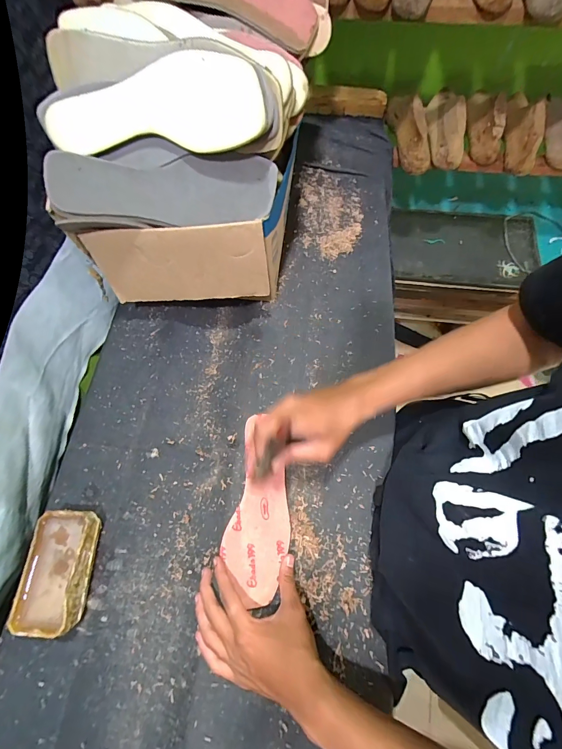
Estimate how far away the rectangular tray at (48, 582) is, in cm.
41.2
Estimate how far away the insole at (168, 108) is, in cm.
35.4
